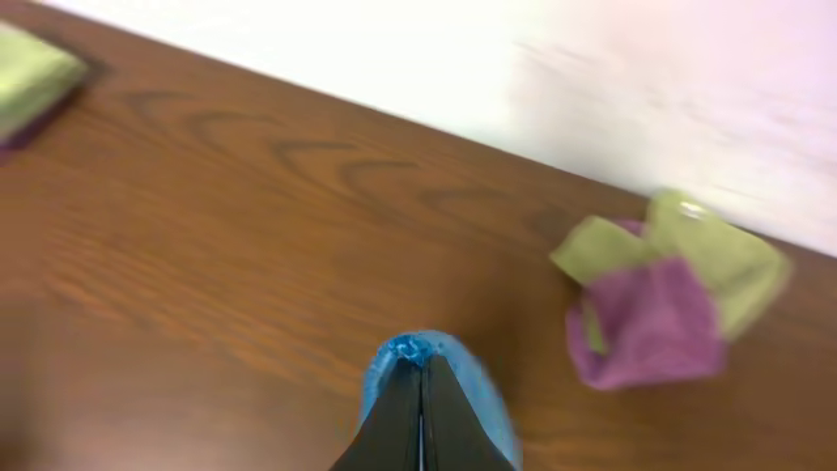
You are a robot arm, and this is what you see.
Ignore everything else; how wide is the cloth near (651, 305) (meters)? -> 0.156 m
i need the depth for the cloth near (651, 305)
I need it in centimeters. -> 43.9 cm
